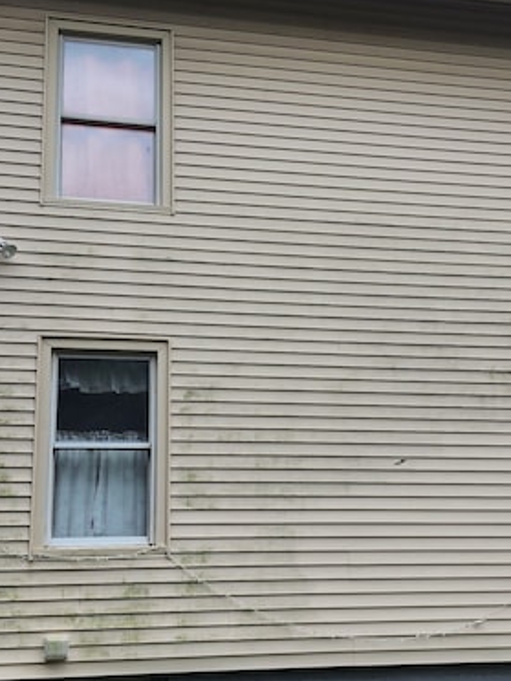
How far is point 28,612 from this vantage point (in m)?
6.32

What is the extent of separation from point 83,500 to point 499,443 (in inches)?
130

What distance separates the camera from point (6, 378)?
22.0 ft

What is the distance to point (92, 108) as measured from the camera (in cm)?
751

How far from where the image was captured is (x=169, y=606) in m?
6.53

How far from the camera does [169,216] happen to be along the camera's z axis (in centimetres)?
731

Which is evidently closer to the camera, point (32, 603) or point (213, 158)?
point (32, 603)

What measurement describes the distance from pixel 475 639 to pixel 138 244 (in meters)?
3.99

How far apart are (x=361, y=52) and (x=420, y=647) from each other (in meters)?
4.96

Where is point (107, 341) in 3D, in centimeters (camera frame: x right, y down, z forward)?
(-112, 1, 700)

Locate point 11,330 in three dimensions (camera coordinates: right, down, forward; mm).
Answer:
(-1788, -74, 6819)

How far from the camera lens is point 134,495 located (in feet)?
22.5

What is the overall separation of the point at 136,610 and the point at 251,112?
4.07m

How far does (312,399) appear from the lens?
717 centimetres

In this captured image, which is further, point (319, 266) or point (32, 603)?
point (319, 266)

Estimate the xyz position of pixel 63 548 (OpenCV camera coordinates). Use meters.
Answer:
(-1.35, 1.47, 6.50)

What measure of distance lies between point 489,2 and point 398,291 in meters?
2.88

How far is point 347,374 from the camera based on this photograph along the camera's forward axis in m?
7.27

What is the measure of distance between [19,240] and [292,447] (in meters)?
2.59

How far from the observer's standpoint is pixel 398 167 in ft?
25.7
